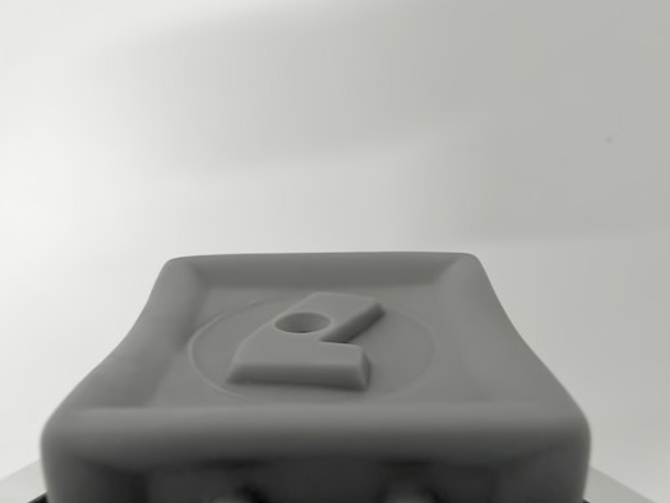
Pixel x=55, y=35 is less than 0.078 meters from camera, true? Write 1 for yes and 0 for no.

0

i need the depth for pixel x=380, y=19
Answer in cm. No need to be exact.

Approximately 19 centimeters

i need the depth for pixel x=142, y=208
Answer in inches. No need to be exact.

Approximately 8 inches

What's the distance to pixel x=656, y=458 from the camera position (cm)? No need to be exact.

Approximately 23 centimeters

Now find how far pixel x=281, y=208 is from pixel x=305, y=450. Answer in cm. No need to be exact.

Approximately 14 centimeters

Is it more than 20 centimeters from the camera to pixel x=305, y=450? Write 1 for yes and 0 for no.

0

